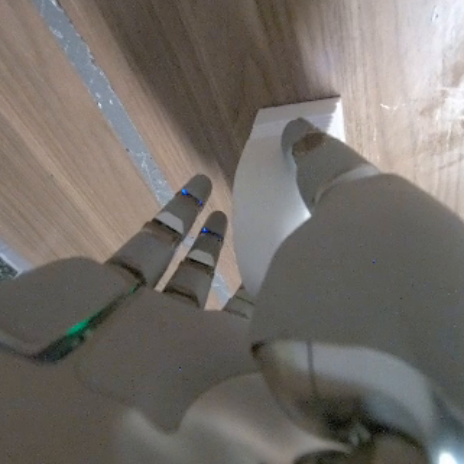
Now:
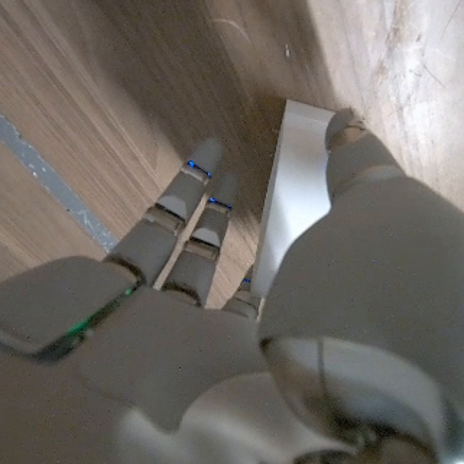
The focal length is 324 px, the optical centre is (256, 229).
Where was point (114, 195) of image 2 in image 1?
[181, 144]
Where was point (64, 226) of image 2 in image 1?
[118, 165]
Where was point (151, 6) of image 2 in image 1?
out of view
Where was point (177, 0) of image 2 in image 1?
out of view
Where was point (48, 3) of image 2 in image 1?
out of view
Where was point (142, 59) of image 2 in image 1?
out of view
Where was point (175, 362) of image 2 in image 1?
on the gripper
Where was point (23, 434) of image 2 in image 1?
on the gripper
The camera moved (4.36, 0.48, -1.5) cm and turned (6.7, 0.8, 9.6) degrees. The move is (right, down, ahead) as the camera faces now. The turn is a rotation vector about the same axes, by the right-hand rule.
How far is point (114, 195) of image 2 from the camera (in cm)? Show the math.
Match in image 1: (181, 144)
Lens distortion: small, but non-square pixels can throw off triangulation
Depth by eye: about 23.3 cm
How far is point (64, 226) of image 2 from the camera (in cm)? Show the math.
Match in image 1: (118, 165)
Lens distortion: small
With the camera's turn undone = (118, 165) rotated by (-6.7, -0.8, -9.6) degrees = (109, 227)
Shift in x = 109 - 64 = 45 px
Pixels from centre = 109 - 256 = -147 px
Depth = (focal length * move right - pixels from centre * move ahead) / shift = (324 * 4.36 - (-147) * (-1.5)) / 45 = (1412.64 - 220.5) / 45 = 1192.14 / 45 = 26.5 cm
